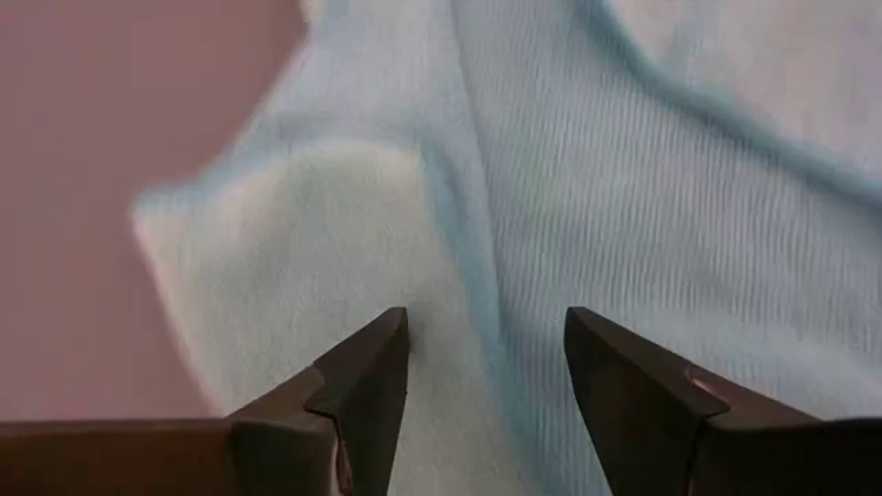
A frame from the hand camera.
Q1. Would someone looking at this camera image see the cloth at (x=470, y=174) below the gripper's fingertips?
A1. no

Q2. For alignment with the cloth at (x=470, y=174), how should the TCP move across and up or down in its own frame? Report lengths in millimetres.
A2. left 3 mm, then up 33 mm

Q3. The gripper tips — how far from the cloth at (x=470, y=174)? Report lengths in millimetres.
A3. 46 mm

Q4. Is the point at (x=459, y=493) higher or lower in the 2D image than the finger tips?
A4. lower

